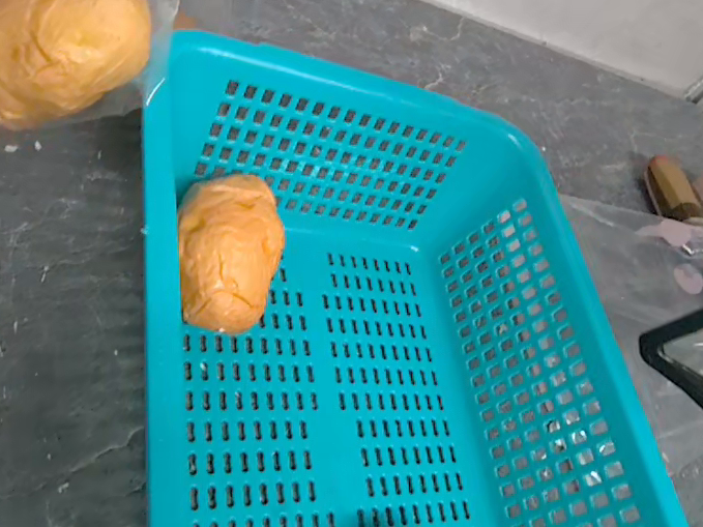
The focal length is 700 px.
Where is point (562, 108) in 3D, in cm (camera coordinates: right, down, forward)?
(22.7, -15.9, 73.2)

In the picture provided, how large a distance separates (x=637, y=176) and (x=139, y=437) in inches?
23.23

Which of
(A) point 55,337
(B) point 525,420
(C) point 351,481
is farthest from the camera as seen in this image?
(B) point 525,420

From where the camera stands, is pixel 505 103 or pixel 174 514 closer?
pixel 174 514

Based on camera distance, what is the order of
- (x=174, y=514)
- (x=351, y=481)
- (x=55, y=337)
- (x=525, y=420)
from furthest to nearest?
(x=525, y=420) → (x=351, y=481) → (x=55, y=337) → (x=174, y=514)

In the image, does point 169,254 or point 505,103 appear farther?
point 505,103

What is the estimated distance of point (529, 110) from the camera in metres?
0.69

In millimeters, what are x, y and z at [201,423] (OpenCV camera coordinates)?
(-75, 74, 359)

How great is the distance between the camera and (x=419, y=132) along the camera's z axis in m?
0.43

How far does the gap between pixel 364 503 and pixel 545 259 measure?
17.1 cm

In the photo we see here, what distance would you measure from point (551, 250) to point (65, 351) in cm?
27.4

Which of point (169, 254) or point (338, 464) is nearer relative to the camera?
point (169, 254)

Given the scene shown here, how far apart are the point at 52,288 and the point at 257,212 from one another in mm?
109

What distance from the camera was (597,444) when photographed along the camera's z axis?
0.38m

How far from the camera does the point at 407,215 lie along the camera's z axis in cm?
47.6

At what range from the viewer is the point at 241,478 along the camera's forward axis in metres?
0.36

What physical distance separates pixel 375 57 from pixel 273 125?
23.7 centimetres

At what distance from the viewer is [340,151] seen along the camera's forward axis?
420mm

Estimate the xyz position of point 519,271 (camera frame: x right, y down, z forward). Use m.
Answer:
(0.106, 0.003, 0.437)

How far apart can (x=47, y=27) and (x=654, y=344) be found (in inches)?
13.40

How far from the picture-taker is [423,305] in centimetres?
47.5

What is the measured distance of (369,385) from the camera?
1.377ft

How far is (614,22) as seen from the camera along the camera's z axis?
81.6 cm
